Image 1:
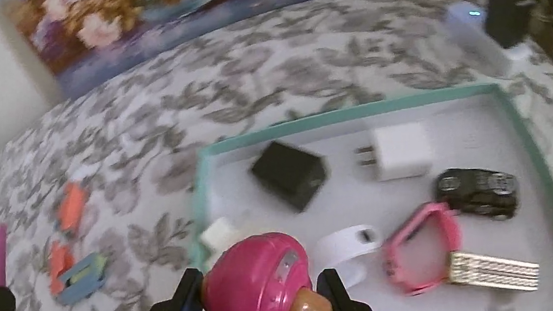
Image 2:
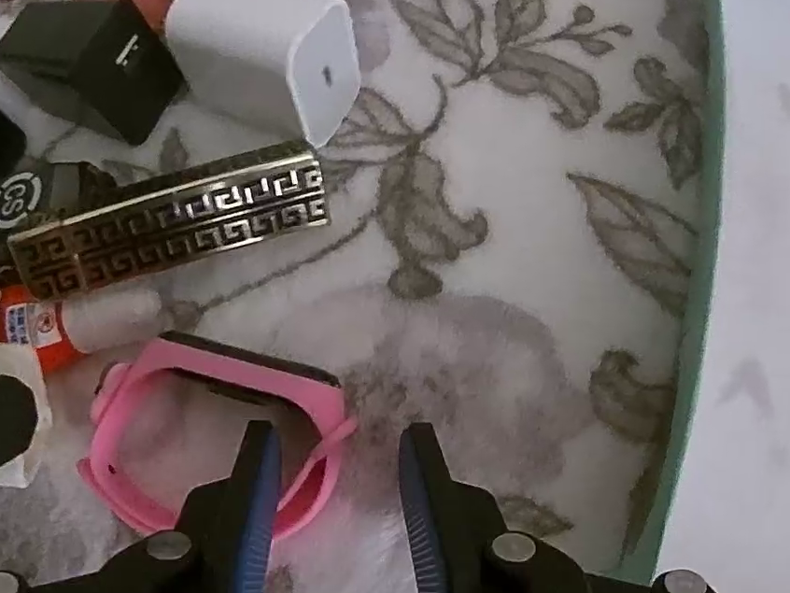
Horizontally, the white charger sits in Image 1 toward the right.
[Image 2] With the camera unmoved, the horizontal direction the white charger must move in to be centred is right.
